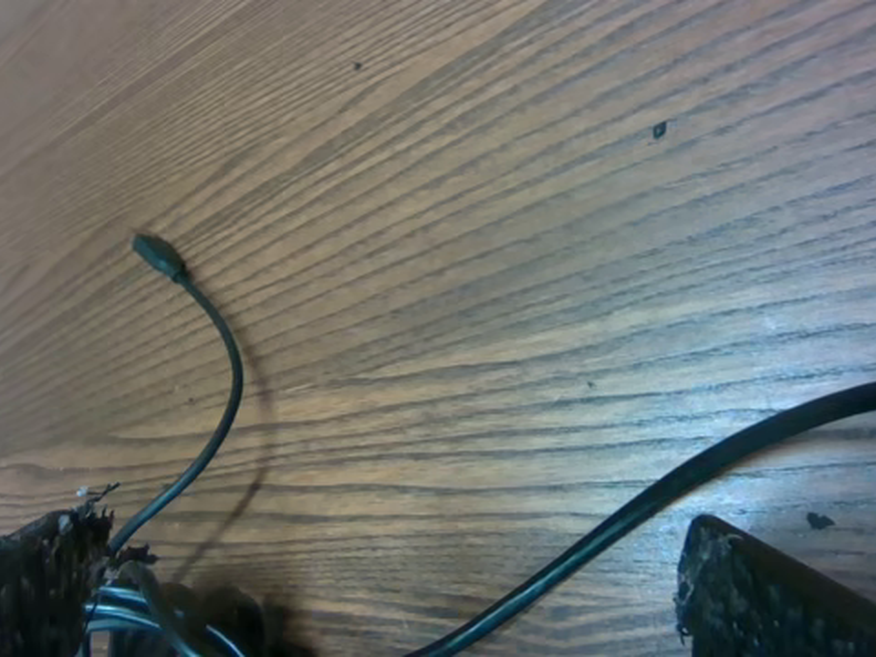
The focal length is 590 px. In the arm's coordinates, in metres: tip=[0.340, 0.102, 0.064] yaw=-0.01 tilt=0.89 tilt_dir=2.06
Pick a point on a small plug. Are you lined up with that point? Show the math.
Small plug: at (154, 249)
Spot straight below the gripper: (540, 536)
Offset right in the image ≈ -0.170 m
Offset up in the image ≈ 0.122 m
Image right, in the arm's axes = (cos(yaw), sin(yaw)) = (cos(-0.01), sin(-0.01)) = (1.000, -0.010)
Image up, in the arm's axes = (-sin(yaw), cos(yaw)) = (0.010, 1.000)
Move = offset right * image right + offset up * image up = -0.170 * (1.000, -0.010) + 0.122 * (0.010, 1.000) = (-0.169, 0.124) m
New position = tip + move = (0.340, 0.102) + (-0.169, 0.124) = (0.171, 0.226) m
Length of the move = sqrt((-0.169)^2 + 0.124^2) = 0.210 m
Lined up (within 0.02 m)? 0.210 >= 0.02, so no
